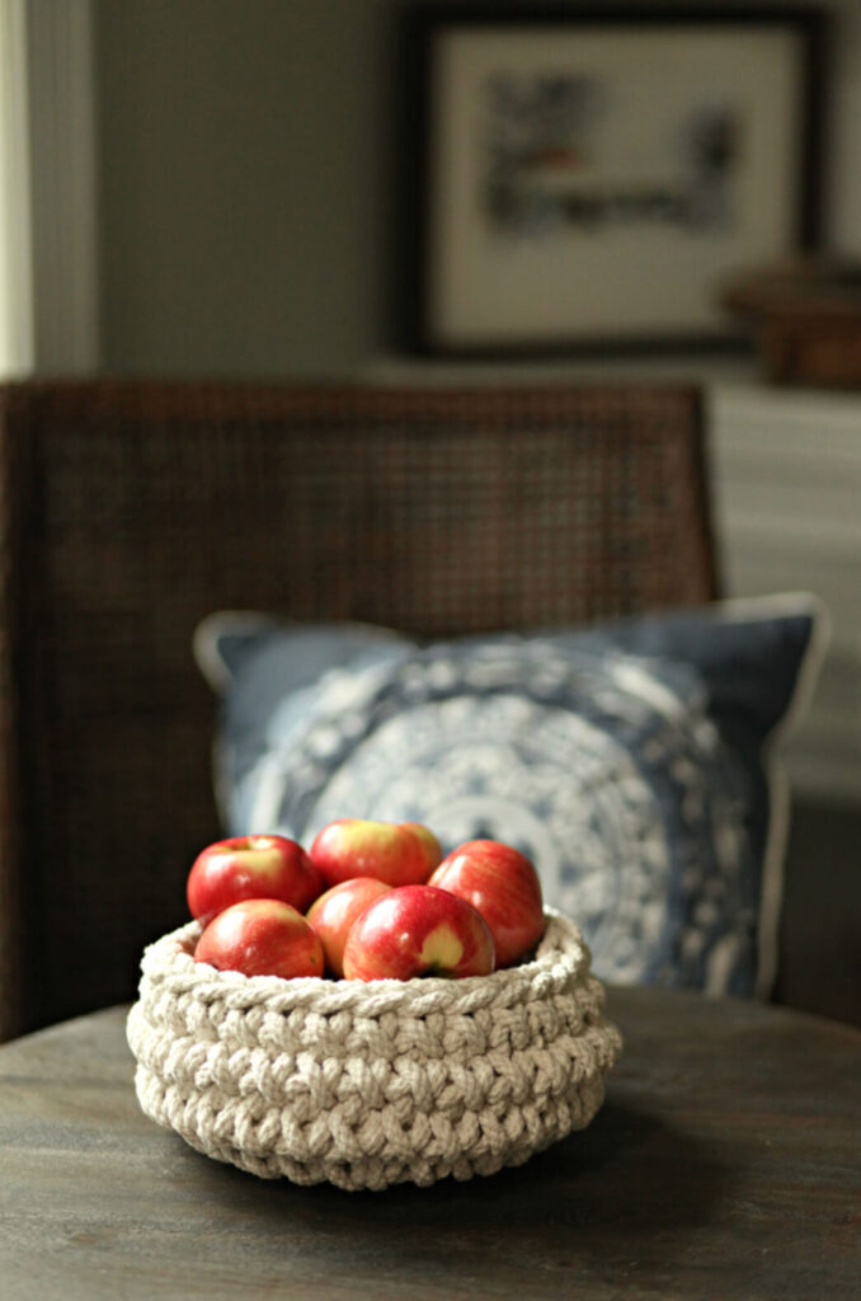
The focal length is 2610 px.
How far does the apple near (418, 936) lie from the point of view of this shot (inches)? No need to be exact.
52 inches

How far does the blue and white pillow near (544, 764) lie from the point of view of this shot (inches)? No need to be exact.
76 inches

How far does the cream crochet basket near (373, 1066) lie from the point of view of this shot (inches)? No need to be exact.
51 inches

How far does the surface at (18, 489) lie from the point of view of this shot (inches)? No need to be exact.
85 inches

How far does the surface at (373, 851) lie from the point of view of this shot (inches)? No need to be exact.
57 inches

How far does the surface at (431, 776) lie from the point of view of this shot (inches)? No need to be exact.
76 inches

